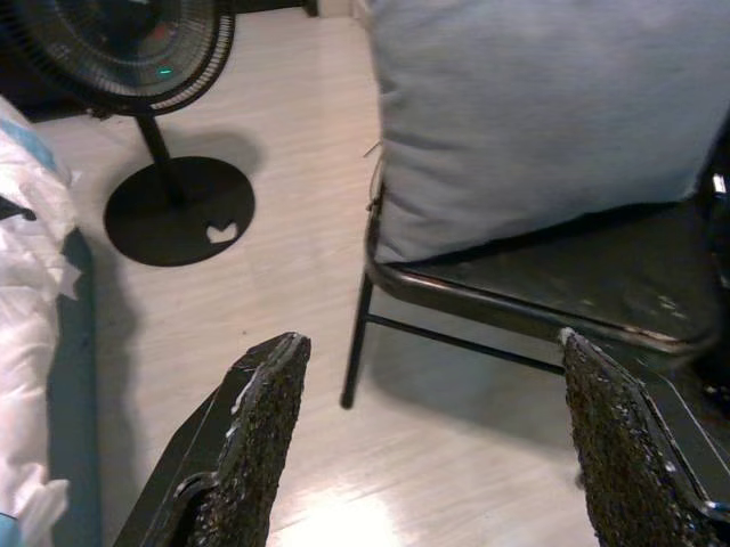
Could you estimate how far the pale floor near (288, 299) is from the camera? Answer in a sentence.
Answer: Measured from the camera, the pale floor near (288, 299) is 91 cm away.
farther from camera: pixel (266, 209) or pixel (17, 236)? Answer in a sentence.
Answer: As for pixel (266, 209) and pixel (17, 236), the farther away is pixel (266, 209).
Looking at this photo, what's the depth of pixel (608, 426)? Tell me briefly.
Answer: The camera is separated from pixel (608, 426) by 8 cm.
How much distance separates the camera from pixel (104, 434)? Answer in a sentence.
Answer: As far as I can tell, pixel (104, 434) is 77 cm from the camera.
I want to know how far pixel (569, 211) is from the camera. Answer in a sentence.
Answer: Relative to the camera, pixel (569, 211) sits at a depth of 47 cm.
